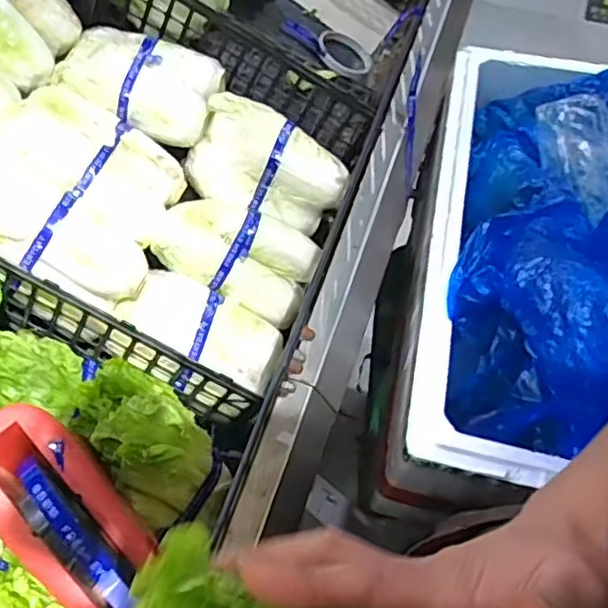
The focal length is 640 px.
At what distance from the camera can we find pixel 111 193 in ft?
2.015

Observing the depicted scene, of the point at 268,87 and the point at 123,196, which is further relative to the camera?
the point at 268,87

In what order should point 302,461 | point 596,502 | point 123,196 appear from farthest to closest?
point 302,461 > point 123,196 > point 596,502

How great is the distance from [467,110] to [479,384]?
1.233ft

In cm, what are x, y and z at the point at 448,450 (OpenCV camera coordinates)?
(13.8, 14.2, 64.3)

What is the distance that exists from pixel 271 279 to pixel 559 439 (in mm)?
357

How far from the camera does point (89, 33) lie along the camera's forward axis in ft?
2.314

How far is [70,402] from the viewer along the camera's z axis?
495mm

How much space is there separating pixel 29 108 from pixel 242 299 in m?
0.287

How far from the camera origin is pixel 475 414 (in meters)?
0.735

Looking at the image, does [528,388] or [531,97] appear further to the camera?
[531,97]

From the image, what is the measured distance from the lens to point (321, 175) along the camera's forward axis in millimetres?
693

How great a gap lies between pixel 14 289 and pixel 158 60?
0.318 meters

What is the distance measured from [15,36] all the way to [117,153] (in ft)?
0.571

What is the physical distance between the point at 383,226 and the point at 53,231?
453 mm

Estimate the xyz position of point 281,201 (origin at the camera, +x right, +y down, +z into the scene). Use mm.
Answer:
(-27, -113, 703)

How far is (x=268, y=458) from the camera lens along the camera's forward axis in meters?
0.617

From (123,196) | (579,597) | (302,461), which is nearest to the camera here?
(579,597)

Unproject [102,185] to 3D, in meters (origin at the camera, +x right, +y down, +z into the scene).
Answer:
(-0.199, -0.117, 0.611)

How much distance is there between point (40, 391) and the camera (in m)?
0.480

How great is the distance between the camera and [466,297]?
2.283ft

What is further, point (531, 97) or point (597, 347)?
point (531, 97)

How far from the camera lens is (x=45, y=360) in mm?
496
